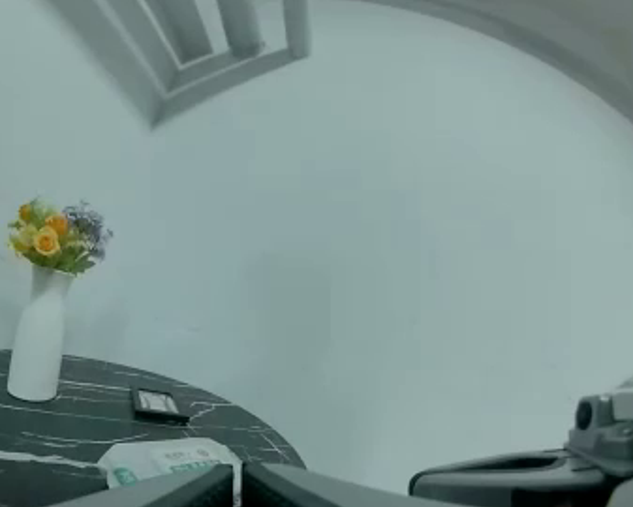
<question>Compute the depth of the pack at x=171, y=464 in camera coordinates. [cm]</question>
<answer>21.5 cm.</answer>
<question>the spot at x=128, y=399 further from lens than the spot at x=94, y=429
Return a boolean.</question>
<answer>True</answer>
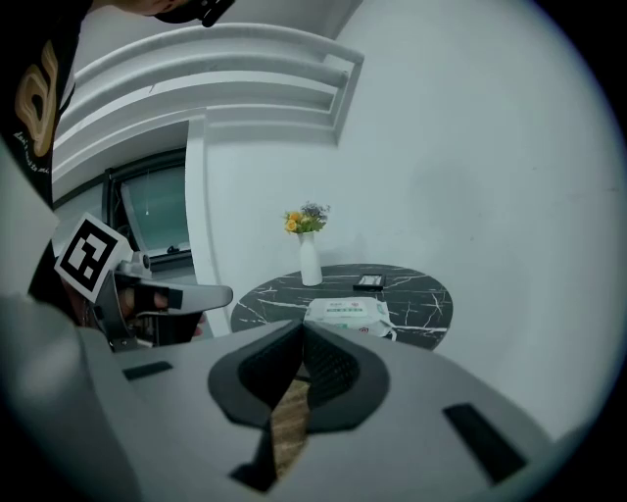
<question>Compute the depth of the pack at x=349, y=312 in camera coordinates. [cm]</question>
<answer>29.8 cm.</answer>
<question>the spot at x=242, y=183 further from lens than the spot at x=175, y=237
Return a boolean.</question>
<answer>False</answer>
